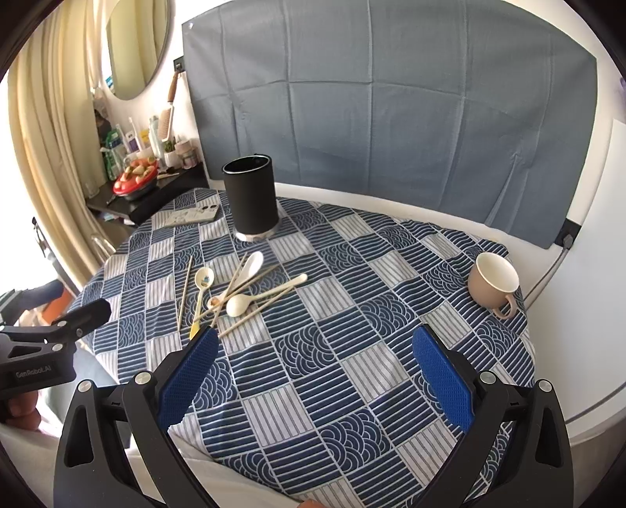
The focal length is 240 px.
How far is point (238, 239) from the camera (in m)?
0.522
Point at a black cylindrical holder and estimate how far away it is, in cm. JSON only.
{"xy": [249, 177], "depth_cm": 42.5}
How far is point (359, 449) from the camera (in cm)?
22.1
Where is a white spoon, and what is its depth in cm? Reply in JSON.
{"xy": [238, 304], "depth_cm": 37.7}
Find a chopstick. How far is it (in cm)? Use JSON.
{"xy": [288, 290], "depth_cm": 41.0}
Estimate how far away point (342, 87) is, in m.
0.443
